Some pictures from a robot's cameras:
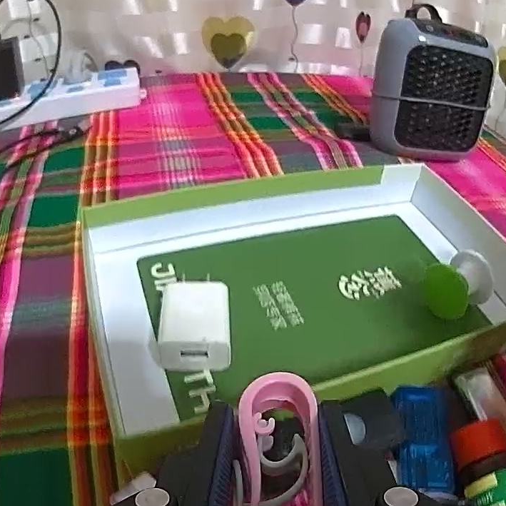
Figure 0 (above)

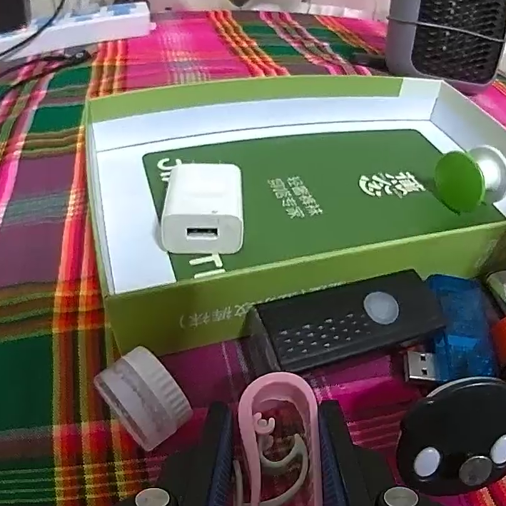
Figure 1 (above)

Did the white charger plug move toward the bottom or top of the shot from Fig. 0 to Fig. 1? top
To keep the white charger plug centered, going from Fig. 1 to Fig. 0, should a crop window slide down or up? down
